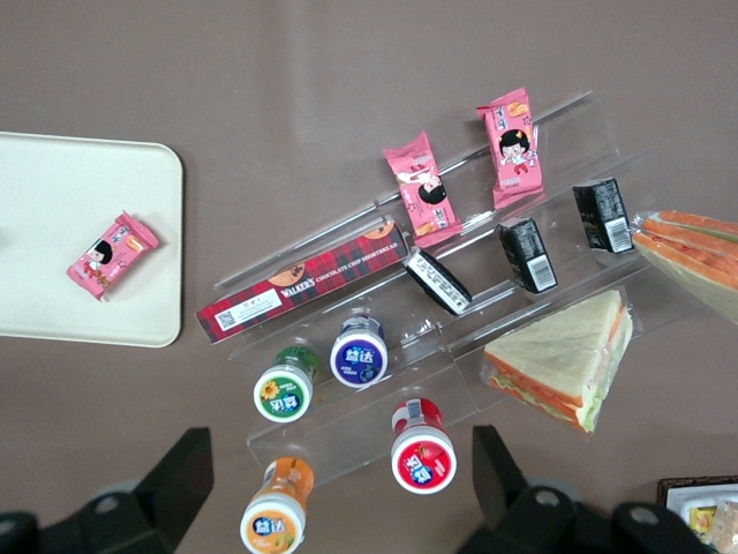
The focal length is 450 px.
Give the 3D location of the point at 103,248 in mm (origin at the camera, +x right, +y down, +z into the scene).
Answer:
(-337, -36, 549)

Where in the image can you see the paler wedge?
[563,358]

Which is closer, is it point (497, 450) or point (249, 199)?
point (497, 450)

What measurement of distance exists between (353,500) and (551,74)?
2.057ft

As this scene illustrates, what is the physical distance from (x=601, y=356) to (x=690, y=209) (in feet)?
1.08

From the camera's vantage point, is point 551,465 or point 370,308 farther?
point 551,465

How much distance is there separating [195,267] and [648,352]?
2.020ft

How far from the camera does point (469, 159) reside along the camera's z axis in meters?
0.56

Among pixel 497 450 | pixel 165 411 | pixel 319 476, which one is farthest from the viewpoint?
pixel 165 411

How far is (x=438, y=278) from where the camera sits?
438mm

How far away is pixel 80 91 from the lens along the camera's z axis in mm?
556

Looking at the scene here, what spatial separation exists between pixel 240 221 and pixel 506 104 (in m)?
0.35

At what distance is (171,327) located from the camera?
0.59 meters

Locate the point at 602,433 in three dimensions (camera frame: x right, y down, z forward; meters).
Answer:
(0.316, 0.216, 0.611)

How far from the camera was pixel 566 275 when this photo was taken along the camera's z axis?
57.5 cm

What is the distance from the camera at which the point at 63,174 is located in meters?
0.57

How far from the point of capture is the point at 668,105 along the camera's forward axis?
0.55 m

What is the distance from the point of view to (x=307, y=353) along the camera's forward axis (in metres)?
0.49
